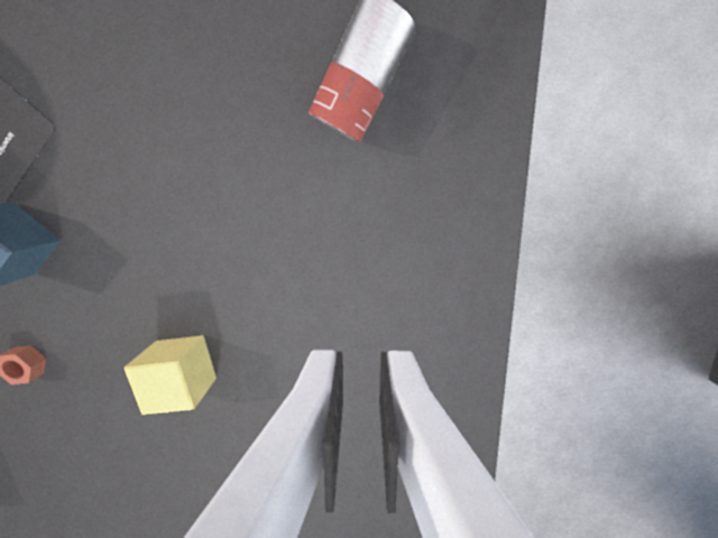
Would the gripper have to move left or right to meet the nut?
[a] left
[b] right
[a]
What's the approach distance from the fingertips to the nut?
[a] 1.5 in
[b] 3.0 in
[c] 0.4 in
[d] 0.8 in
[b]
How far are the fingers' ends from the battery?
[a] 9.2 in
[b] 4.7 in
[b]
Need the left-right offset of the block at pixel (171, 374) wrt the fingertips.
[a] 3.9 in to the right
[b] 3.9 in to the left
[b]
